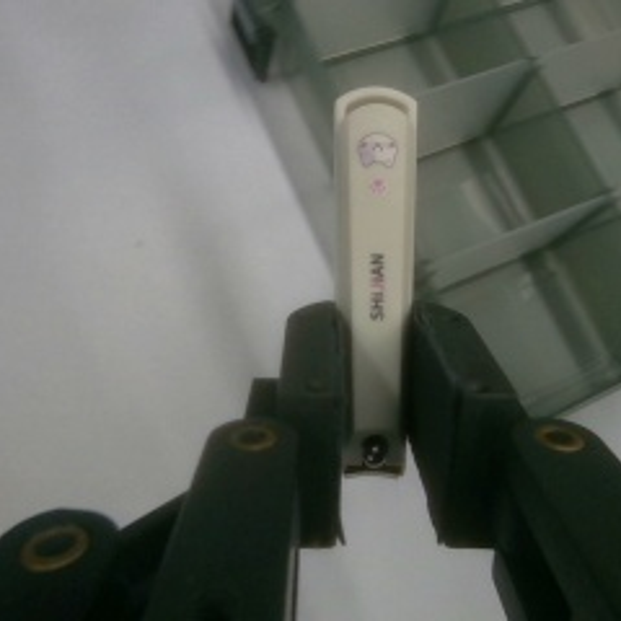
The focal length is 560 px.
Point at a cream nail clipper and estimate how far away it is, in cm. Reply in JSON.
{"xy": [373, 195], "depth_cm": 8.5}
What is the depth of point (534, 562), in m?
0.07
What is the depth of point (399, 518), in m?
0.17
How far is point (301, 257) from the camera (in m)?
0.19
